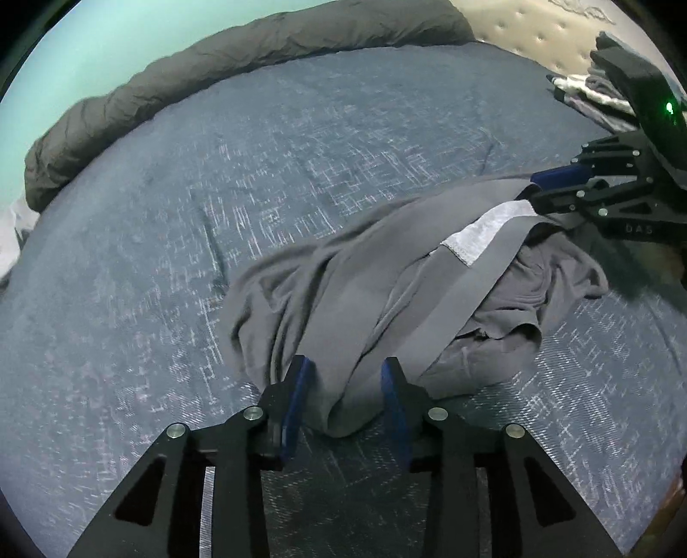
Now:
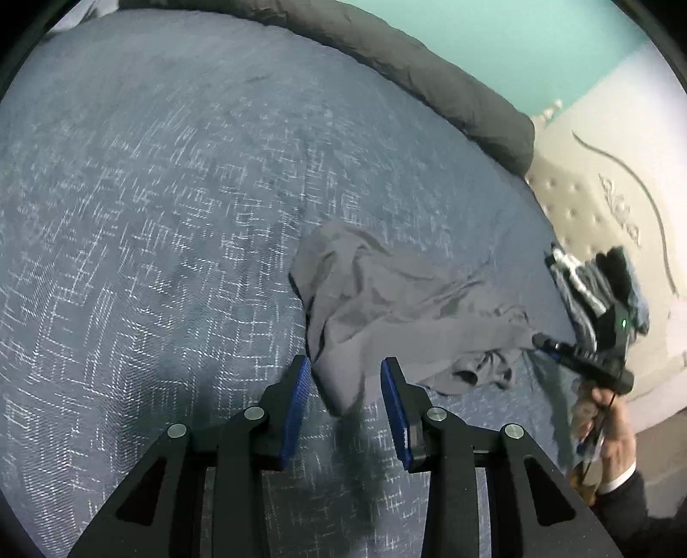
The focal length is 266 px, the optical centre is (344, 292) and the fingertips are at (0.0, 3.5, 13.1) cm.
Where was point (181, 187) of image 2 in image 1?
[126, 344]
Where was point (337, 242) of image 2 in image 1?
[249, 296]
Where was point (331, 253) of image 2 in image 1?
[246, 315]
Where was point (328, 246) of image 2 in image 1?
[242, 308]
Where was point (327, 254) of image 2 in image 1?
[240, 320]
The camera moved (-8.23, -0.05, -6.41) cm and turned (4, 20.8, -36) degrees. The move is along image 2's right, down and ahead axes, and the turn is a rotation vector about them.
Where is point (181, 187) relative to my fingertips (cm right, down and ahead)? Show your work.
Same point in image 1: (126, 344)
Lens distortion: too large to triangulate
Depth ≈ 13.9 cm
Right of the camera ≈ -10.7 cm
Down from the camera ≈ -6.9 cm
Offset = (right, down, depth) - fingertips = (-10.7, -6.9, 13.9) - (0.0, 3.5, 13.1) = (-10.7, -10.4, 0.8) cm
Would the fingertips close on that exact spot? no
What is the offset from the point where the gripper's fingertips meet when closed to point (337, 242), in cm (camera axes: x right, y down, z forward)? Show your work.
Same point in image 1: (249, 296)
Lens distortion: small
With the camera's turn undone = (249, 296) rotated by (-4, -20.8, 36) degrees = (140, 213)
Shift in x = 140 - 337 = -197 px
Pixels from centre = 140 - 344 = -204 px
Depth = (focal length · move right - pixels from centre · move ahead) / shift = (266 · (-8.23) - (-204) · (-6.41)) / (-197) = (-2189.18 - 1307.64) / (-197) = -3496.82 / (-197) = 17.8 cm
Right of the camera = (x - centre x) · depth / focal length = (337 - 344) · 17.8 / 266 = -0.5 cm
Down from the camera = (y - centre y) · depth / focal length = (242 - 292) · 17.8 / 266 = -3.3 cm
Offset = (right, down, depth) - fingertips = (-0.5, -3.3, 17.8) - (0.0, 3.5, 13.1) = (-0.5, -6.8, 4.7) cm
Would the fingertips close on that exact spot? no
